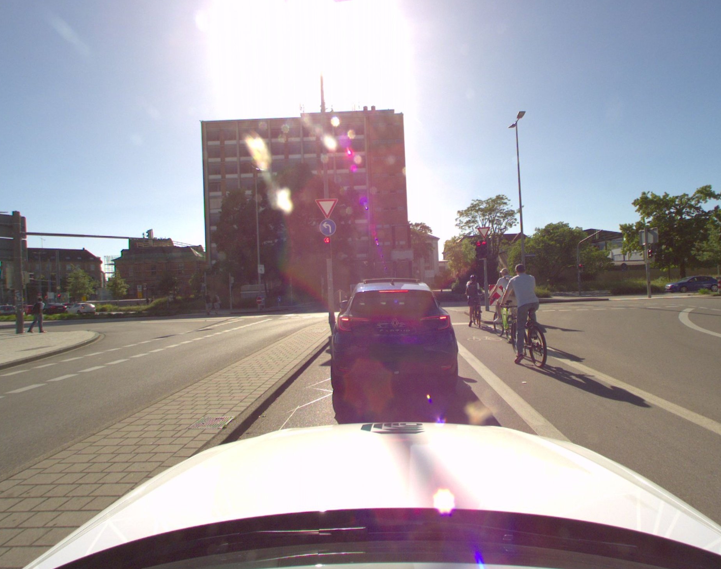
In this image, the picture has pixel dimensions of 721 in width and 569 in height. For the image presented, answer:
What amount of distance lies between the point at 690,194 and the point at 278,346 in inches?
2246

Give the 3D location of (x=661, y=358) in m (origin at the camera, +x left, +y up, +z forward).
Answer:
(-5.65, -1.37, 6.71)

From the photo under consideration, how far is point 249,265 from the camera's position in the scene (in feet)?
176

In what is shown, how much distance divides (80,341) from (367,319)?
44.2 ft

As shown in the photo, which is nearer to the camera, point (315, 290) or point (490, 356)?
point (490, 356)

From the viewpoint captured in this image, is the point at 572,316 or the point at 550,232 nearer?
the point at 572,316

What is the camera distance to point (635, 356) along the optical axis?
22.8ft

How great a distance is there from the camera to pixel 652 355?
7.04 m

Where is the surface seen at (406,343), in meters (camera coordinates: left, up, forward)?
(-0.62, -0.76, 4.96)

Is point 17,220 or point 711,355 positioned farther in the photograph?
point 17,220

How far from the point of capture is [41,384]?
707cm

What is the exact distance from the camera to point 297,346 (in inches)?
344

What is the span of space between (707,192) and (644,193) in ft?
21.6

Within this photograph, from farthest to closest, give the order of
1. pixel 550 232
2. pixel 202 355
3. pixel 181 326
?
1. pixel 550 232
2. pixel 181 326
3. pixel 202 355

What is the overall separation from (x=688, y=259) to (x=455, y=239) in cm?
3906

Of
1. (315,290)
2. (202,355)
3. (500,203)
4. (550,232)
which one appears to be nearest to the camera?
(202,355)

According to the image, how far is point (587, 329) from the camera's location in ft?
35.3

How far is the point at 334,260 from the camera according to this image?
5319 cm

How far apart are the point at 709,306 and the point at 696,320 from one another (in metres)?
4.15

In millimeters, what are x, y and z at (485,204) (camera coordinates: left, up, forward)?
(-22520, 14182, 66074)

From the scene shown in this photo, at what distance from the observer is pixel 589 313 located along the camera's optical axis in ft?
47.5

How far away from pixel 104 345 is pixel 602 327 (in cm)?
1593

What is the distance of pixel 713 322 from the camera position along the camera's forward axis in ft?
35.7
